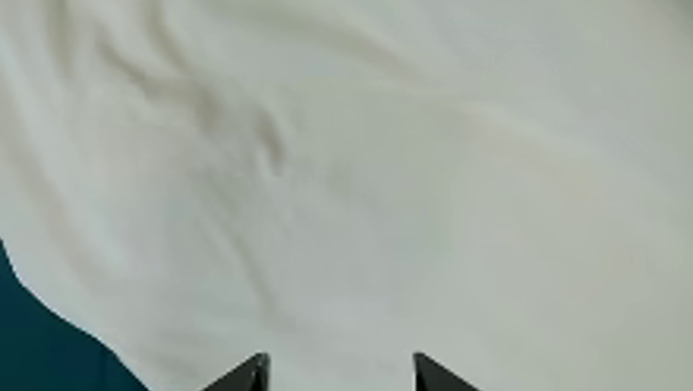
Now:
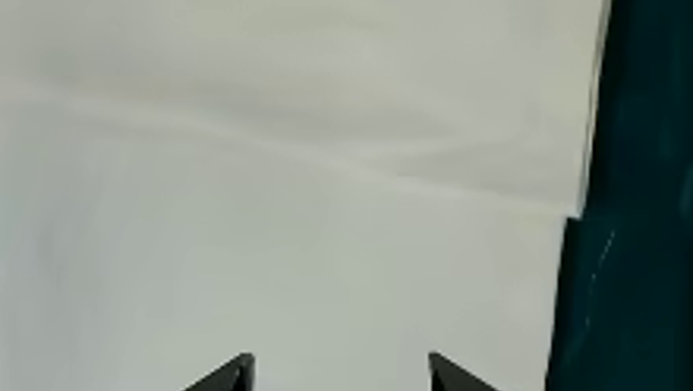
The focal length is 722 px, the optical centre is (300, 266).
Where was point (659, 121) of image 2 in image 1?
out of view
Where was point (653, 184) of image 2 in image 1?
out of view
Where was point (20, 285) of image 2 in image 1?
[253, 340]
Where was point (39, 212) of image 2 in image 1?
[294, 265]
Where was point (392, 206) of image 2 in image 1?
out of view
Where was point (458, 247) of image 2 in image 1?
out of view
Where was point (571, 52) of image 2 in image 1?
out of view
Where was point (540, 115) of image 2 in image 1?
out of view
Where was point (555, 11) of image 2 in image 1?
out of view
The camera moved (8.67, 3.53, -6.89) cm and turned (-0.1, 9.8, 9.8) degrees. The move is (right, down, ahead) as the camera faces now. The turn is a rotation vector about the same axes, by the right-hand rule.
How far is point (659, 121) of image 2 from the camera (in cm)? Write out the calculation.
In image 1: out of view, so can't triangulate
Estimated depth: about 28.5 cm
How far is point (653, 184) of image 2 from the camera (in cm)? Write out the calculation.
In image 1: out of view, so can't triangulate
Estimated depth: about 29.2 cm
